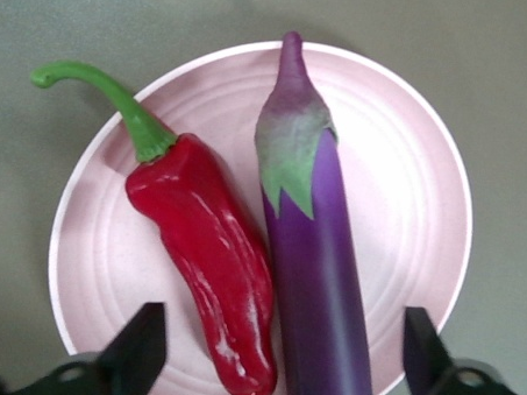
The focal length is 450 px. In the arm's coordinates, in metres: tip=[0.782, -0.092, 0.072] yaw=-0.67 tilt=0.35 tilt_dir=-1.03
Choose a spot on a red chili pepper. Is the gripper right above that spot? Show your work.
Red chili pepper: at (211, 253)
Going straight down, the gripper lands at: (262, 291)
Gap right in the picture ≈ -0.021 m
Gap up in the picture ≈ 0.022 m
Picture right, in the arm's axes = (cos(yaw), sin(yaw)) = (cos(-0.67), sin(-0.67)) = (0.784, -0.621)
Picture up, in the arm's axes = (-sin(yaw), cos(yaw)) = (0.621, 0.784)
Move = gap right * picture right + gap up * picture up = -0.021 * (0.784, -0.621) + 0.022 * (0.621, 0.784) = (-0.003, 0.030) m
Target = tip + move = (0.782, -0.092) + (-0.003, 0.030) = (0.779, -0.062) m
Distance to move = sqrt((-0.003)^2 + 0.030^2) = 0.030 m
Lined up (within 0.02 m)? 0.030 >= 0.02, so no
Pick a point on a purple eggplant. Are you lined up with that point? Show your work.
Purple eggplant: at (317, 266)
Going straight down, the gripper lands at: (262, 291)
Gap right in the picture ≈ 0.020 m
Gap up in the picture ≈ 0.016 m
Picture right, in the arm's axes = (cos(yaw), sin(yaw)) = (cos(-0.67), sin(-0.67)) = (0.784, -0.621)
Picture up, in the arm's axes = (-sin(yaw), cos(yaw)) = (0.621, 0.784)
Move = gap right * picture right + gap up * picture up = 0.020 * (0.784, -0.621) + 0.016 * (0.621, 0.784) = (0.026, 0.000) m
Target = tip + move = (0.782, -0.092) + (0.026, 0.000) = (0.808, -0.092) m
Distance to move = sqrt(0.026^2 + 0.000^2) = 0.026 m
Lined up (within 0.02 m)? 0.026 >= 0.02, so no
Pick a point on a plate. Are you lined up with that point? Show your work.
Plate: at (403, 183)
Going straight down, the gripper lands at: (262, 291)
Gap right in the picture ≈ 0.084 m
Gap up in the picture ≈ 0.034 m
Picture right, in the arm's axes = (cos(yaw), sin(yaw)) = (cos(-0.67), sin(-0.67)) = (0.784, -0.621)
Picture up, in the arm's axes = (-sin(yaw), cos(yaw)) = (0.621, 0.784)
Move = gap right * picture right + gap up * picture up = 0.084 * (0.784, -0.621) + 0.034 * (0.621, 0.784) = (0.087, -0.026) m
Target = tip + move = (0.782, -0.092) + (0.087, -0.026) = (0.869, -0.118) m
Distance to move = sqrt(0.087^2 + (-0.026)^2) = 0.091 m
Lined up (within 0.02 m)? 0.091 >= 0.02, so no
